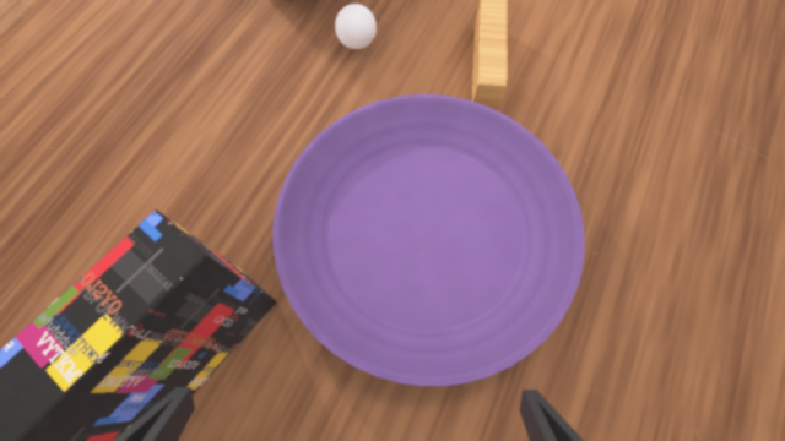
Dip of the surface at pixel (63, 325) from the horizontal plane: 0°
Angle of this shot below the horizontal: 68°
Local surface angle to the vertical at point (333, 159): 58°
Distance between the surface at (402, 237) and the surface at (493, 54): 13.0 cm
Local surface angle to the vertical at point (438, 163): 90°
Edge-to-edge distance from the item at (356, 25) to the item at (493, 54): 6.9 cm
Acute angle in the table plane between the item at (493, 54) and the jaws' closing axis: 84°
